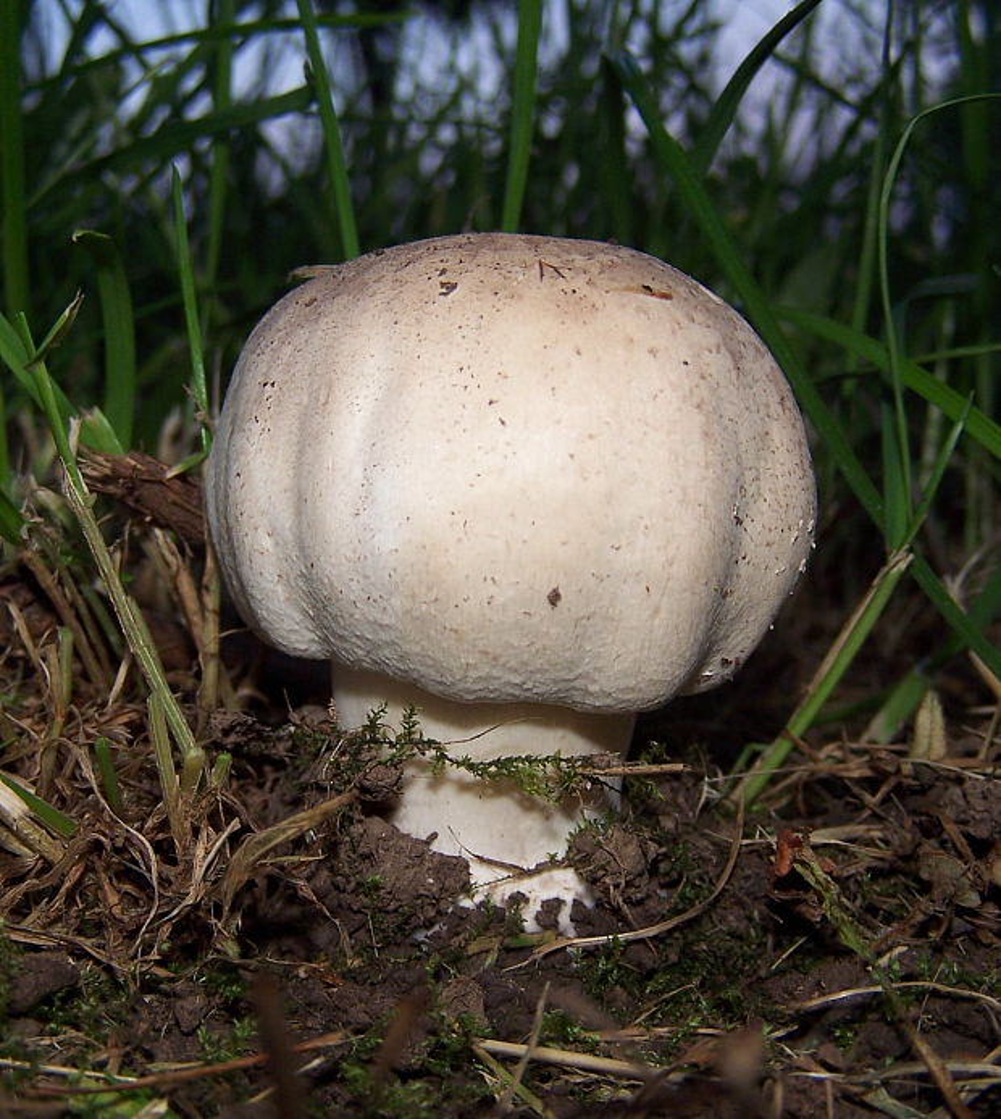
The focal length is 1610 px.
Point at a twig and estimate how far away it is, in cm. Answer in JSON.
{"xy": [572, 1060], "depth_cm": 16.6}
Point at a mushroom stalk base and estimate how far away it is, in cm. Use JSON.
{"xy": [494, 804], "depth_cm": 19.1}
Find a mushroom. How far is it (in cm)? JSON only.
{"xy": [507, 511], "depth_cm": 16.5}
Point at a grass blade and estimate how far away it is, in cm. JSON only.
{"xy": [745, 286], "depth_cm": 21.1}
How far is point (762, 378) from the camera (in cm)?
18.4
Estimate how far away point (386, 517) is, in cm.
16.7
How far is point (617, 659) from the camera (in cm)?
17.3
